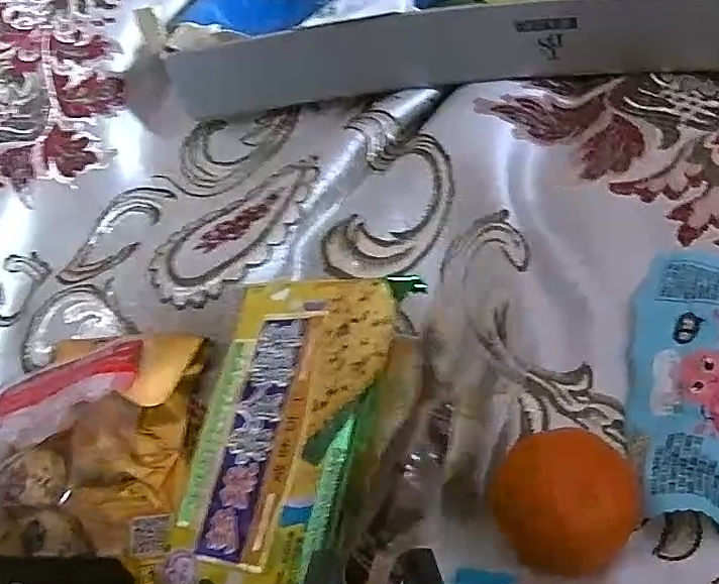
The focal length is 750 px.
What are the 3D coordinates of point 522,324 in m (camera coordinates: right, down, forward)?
(0.049, 0.009, 0.224)

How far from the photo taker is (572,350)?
0.219m

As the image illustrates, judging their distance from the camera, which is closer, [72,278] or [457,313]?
[457,313]

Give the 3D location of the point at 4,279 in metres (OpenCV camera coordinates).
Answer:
(-0.153, -0.009, 0.301)

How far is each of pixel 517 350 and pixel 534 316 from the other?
0.013 meters

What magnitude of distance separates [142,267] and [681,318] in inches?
7.53

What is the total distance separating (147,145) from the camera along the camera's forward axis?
357 millimetres

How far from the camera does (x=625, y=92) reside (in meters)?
0.270

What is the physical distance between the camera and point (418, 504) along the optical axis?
190mm

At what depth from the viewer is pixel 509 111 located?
276mm

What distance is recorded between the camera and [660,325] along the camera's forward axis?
21.3cm

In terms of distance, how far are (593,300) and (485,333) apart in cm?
3.7

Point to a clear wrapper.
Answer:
[414, 469]

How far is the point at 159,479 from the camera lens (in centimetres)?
20.9

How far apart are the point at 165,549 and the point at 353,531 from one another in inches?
2.15

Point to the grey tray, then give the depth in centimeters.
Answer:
(568,41), 27.2 centimeters

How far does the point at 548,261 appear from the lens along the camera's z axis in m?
0.233

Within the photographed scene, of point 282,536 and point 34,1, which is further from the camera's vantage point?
point 34,1

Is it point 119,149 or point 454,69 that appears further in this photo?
point 119,149
